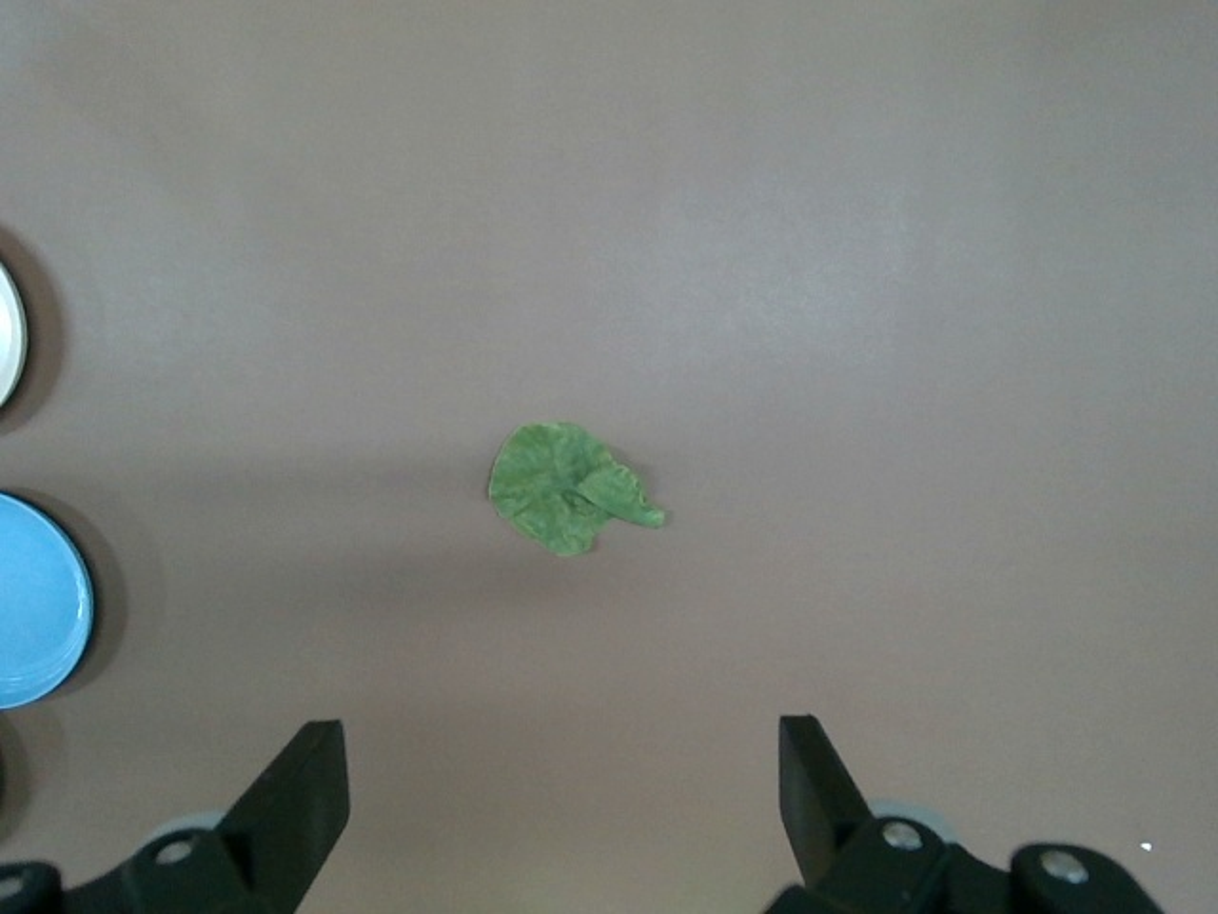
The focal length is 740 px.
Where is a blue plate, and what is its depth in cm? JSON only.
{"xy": [44, 576], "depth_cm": 64.4}
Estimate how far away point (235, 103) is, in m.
0.592
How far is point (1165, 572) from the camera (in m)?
0.612
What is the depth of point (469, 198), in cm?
59.5
